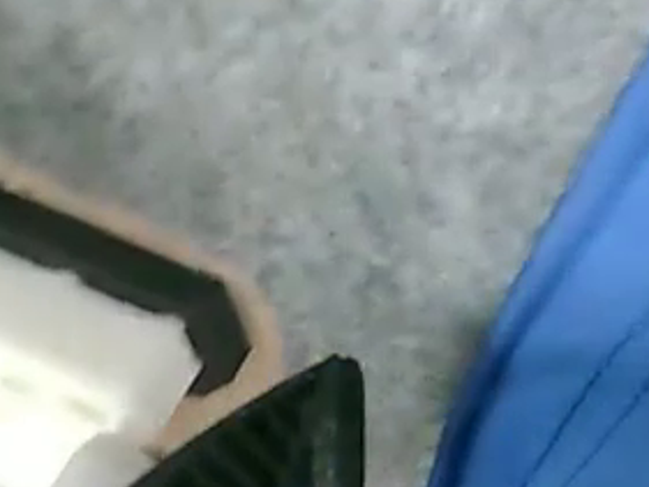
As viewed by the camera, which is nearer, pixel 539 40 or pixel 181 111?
pixel 539 40

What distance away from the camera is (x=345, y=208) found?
0.126m

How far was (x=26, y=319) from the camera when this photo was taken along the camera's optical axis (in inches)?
5.64

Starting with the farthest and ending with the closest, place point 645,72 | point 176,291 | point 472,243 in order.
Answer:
point 176,291, point 472,243, point 645,72

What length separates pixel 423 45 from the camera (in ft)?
0.357

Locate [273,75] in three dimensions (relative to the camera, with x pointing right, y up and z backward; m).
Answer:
(-0.006, 0.019, -0.119)

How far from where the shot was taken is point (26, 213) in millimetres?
147

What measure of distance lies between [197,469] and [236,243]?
0.037 meters

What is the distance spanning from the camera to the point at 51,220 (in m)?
0.147

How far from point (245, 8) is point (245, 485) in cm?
5.1

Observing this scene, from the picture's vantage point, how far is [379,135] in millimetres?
118

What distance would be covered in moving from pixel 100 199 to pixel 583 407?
0.069 meters

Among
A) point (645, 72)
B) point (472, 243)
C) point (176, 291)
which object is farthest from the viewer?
point (176, 291)

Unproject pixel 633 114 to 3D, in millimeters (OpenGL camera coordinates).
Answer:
(32, 13, -104)

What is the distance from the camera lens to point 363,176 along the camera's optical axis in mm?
123

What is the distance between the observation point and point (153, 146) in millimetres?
132

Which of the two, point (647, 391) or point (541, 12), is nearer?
point (541, 12)

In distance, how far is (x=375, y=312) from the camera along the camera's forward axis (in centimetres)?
13.5

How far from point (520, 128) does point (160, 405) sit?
65 mm

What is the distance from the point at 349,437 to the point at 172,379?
0.033 metres

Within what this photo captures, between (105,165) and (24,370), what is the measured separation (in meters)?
0.029

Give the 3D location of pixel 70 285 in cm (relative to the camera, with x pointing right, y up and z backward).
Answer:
(-3.4, -0.6, -14.7)

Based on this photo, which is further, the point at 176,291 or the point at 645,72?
the point at 176,291
